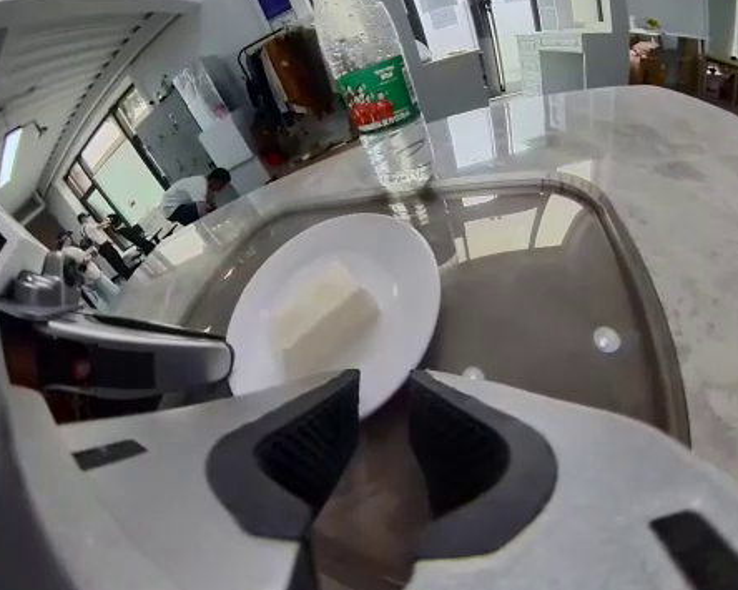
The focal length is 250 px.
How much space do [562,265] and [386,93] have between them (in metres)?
0.18

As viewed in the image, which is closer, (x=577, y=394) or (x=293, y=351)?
(x=577, y=394)

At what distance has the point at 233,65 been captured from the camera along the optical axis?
1.79 metres

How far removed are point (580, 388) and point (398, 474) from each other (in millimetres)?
89

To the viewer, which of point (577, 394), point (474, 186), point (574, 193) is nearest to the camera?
point (577, 394)

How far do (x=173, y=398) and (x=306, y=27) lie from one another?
279.0cm

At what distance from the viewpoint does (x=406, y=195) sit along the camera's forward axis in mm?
230

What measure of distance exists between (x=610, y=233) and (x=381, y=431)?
18.1cm

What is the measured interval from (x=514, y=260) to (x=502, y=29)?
3.49 m

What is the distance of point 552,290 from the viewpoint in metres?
0.12

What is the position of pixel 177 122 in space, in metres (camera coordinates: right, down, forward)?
(-2.119, -1.736, 1.910)

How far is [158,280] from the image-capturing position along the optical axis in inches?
14.13

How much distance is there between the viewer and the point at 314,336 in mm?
156

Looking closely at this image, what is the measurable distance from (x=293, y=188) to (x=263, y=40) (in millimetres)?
2603

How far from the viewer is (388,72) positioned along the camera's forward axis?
5.79 inches

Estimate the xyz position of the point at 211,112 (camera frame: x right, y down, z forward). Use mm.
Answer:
(-1623, -1743, 1856)

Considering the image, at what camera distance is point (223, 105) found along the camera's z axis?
1820mm

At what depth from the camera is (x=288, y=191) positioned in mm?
361

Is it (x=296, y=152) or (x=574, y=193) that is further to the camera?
(x=296, y=152)

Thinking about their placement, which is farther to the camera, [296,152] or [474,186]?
[296,152]

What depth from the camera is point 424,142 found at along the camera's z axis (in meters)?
0.20

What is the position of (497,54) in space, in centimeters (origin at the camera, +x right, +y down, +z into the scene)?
(147.4, -267.3, 180.9)

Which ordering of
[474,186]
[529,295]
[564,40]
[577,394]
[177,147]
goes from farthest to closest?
[177,147], [564,40], [474,186], [529,295], [577,394]
